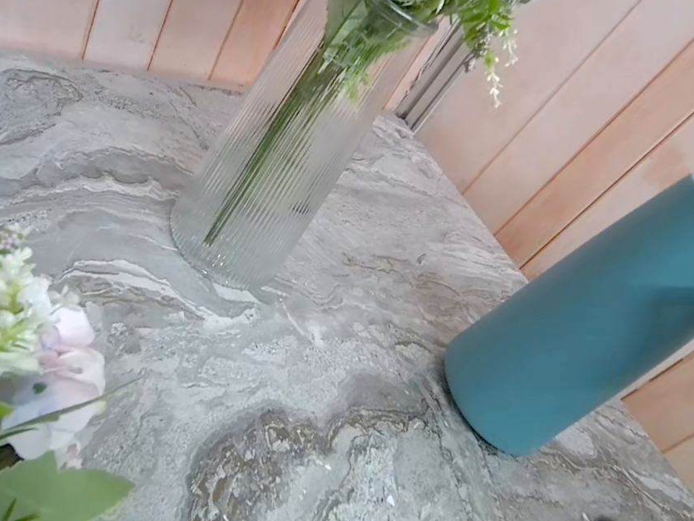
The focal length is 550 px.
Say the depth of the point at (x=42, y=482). Depth: 18.4 cm.
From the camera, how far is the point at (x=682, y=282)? Around 34.0 cm.
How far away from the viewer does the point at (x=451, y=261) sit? I'd say 58.8 cm.
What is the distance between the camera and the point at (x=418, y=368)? Estimated at 44.5 cm.
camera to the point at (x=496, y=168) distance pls Approximately 77.1 cm.
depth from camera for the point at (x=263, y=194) Close to 34.4 cm.
